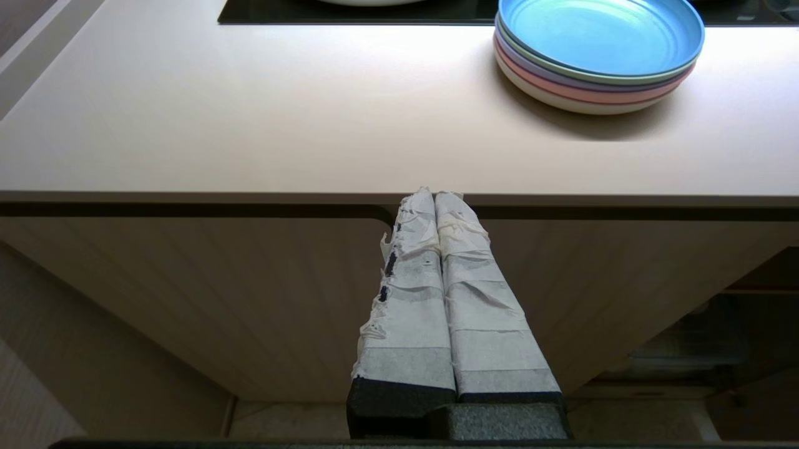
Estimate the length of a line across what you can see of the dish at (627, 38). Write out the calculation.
Real size: about 18.6 cm
Endpoints: (513, 38), (703, 38)
Size in pixels = 703 - 513 = 190 px
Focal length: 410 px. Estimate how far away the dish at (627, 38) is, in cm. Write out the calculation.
Distance = focal length * real size / size in pixels = 410 * 18.6 / 190 = 40.1 cm
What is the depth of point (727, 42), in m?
0.486
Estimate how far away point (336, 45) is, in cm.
47.4
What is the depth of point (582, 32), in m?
0.436
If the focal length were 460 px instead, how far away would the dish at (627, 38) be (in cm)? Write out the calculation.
Distance = focal length * real size / size in pixels = 460 * 18.6 / 190 = 45.0 cm
